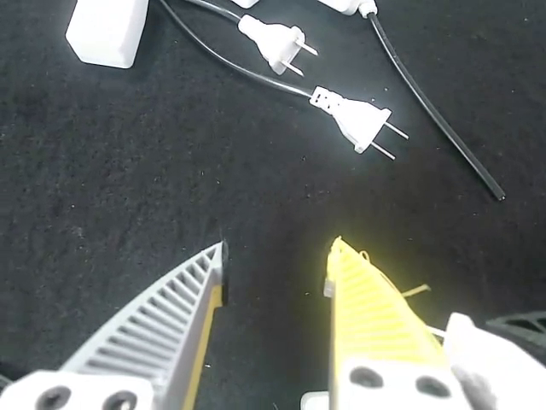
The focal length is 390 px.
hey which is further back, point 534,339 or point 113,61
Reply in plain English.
I think point 113,61.
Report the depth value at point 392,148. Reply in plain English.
Roughly 20.1 centimetres.
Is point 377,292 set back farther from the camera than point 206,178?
No
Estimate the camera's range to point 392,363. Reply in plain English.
About 7.1 centimetres.
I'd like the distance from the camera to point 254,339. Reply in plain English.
That's 16.4 centimetres.
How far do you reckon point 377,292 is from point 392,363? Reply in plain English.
Estimated: 2.3 centimetres.
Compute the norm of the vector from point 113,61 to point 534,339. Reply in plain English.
That's roughly 20.6 centimetres.
